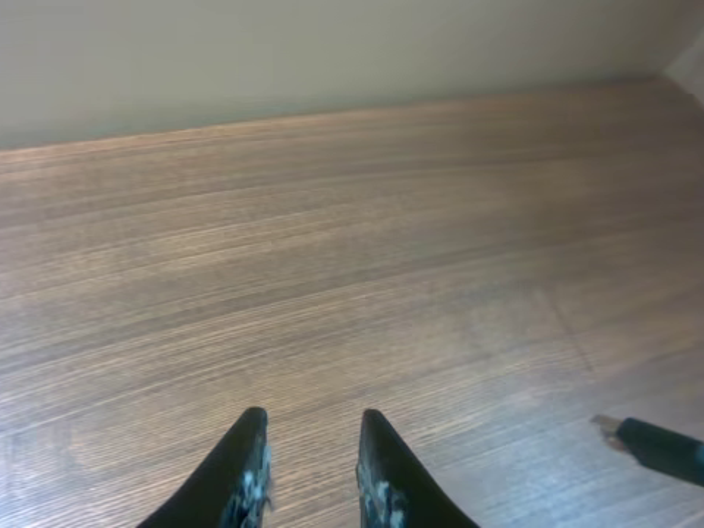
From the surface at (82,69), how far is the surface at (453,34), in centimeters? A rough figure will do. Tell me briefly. Going straight from the surface at (82,69) to the surface at (453,34) covers 41 cm.
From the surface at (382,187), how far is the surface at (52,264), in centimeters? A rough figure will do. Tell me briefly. Going straight from the surface at (382,187) to the surface at (52,264) covers 33 cm.
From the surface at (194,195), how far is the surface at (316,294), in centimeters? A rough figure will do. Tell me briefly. Going straight from the surface at (194,195) to the surface at (316,294) covers 16 cm.
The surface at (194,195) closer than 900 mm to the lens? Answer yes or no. Yes.
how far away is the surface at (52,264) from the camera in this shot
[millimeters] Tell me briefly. The camera is separated from the surface at (52,264) by 386 mm.
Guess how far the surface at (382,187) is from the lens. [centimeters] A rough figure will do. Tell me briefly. The distance between the lens and the surface at (382,187) is 52 cm.
